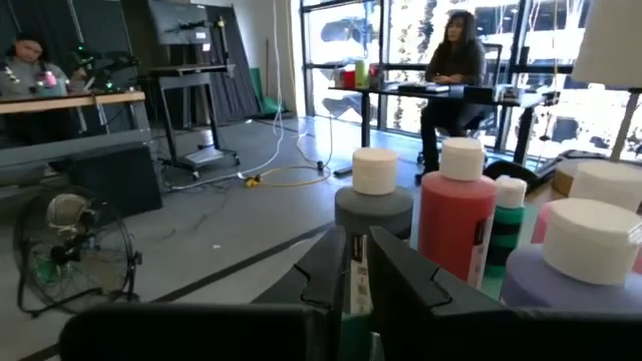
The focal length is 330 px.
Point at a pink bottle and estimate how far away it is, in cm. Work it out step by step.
Position in the image: (457, 191)
Endpoints: (422, 204), (493, 216)
Size in pixels = sqrt((493 - 422)^2 + (216 - 204)^2) = 72 px
Real size ≈ 4.5 cm
Depth = focal length * real size / size in pixels = 330 * 4.5 / 72 = 20.6 cm
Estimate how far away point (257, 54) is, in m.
5.27
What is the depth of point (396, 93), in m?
2.29
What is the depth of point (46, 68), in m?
2.53
